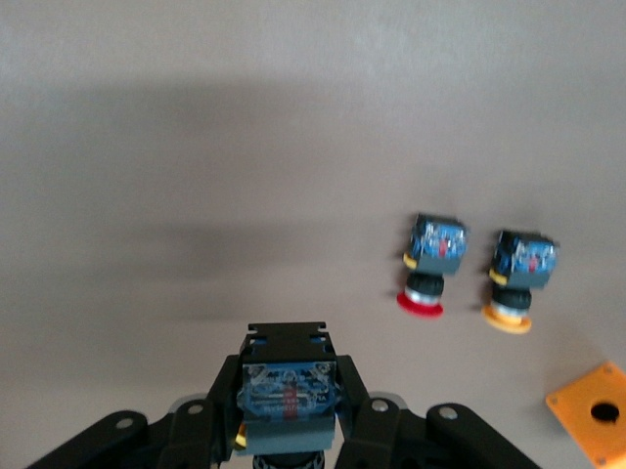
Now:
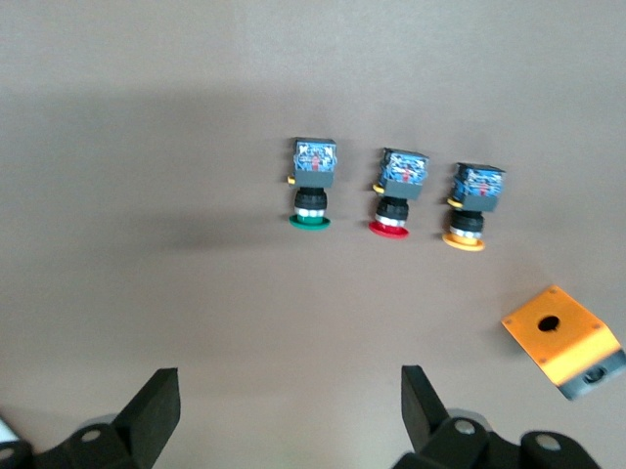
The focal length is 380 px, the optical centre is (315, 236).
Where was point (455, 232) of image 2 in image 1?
[497, 307]
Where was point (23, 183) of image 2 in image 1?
[11, 244]
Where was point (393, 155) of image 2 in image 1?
[429, 226]
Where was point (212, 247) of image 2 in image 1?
[219, 315]
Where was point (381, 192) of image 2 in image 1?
[414, 267]
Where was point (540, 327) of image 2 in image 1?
[594, 415]
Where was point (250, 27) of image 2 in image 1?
[266, 79]
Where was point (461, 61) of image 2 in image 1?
[511, 116]
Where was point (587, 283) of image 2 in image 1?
out of view
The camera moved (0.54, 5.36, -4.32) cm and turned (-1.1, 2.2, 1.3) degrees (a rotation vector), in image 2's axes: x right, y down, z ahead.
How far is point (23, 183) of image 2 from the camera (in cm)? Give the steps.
In image 1: (11, 244)
Lens distortion: small
Without the rotation = (11, 244) rotated by (1.1, -2.2, -1.3) degrees = (-13, 244)
Disparity in y = 244 - 183 = 61 px
Pixels from centre = 244 - 236 = 8 px
Depth = (focal length · move down - pixels from centre · move ahead) / disparity = (380 · 5.36 - 8 · (-4.32)) / 61 = (2036.8 - (-34.56)) / 61 = 2071.36 / 61 = 34.0 cm
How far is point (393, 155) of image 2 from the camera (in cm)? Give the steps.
In image 1: (429, 226)
Lens distortion: small
Without the rotation = (429, 226) rotated by (1.1, -2.2, -1.3) degrees = (413, 216)
Disparity in y = 216 - 155 = 61 px
Pixels from centre = 216 - 236 = -20 px
Depth = (focal length · move down - pixels from centre · move ahead) / disparity = (380 · 5.36 - (-20) · (-4.32)) / 61 = (2036.8 - 86.4) / 61 = 1950.4 / 61 = 32.0 cm
